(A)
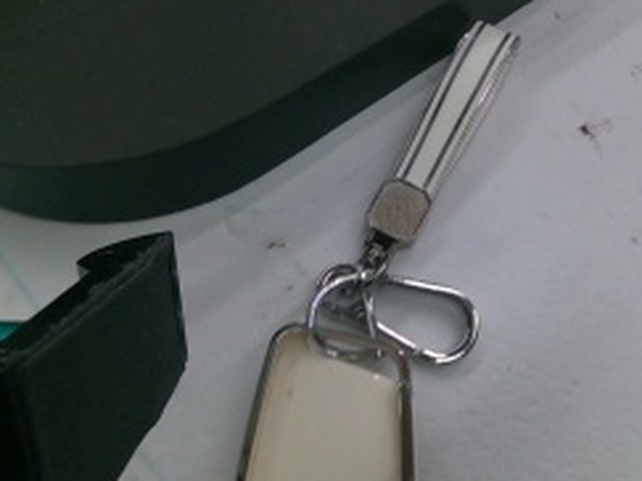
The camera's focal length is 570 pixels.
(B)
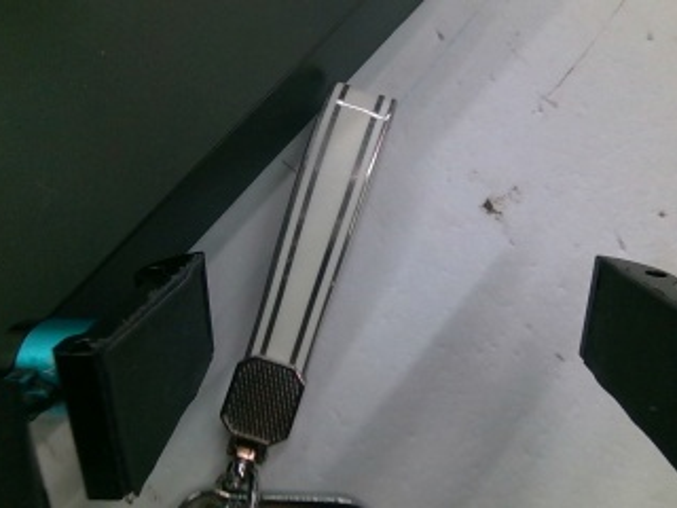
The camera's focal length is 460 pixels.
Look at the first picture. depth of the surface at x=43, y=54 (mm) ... 207
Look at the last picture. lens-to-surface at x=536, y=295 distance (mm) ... 123
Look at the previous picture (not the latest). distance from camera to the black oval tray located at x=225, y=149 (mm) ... 164
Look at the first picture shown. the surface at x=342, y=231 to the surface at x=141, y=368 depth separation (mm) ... 92
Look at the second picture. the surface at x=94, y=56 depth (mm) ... 131
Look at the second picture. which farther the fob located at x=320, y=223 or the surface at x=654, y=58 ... surface at x=654, y=58
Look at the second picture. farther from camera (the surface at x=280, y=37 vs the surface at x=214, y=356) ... surface at x=280, y=37
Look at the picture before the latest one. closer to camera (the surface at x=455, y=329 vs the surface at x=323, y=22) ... surface at x=455, y=329
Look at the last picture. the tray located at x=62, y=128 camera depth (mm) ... 125
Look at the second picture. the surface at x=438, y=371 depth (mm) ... 116
